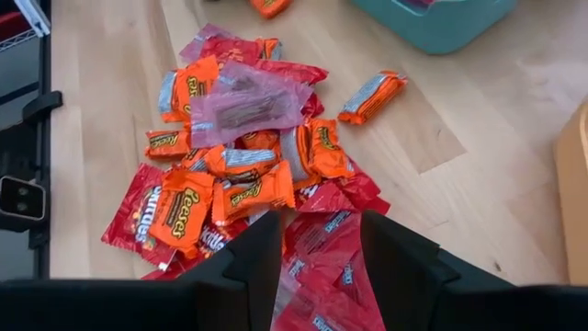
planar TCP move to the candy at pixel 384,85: right: 7.4cm, then up: 2.9cm
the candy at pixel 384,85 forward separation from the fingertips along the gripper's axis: 20.1cm
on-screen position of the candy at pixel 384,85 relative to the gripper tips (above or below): above
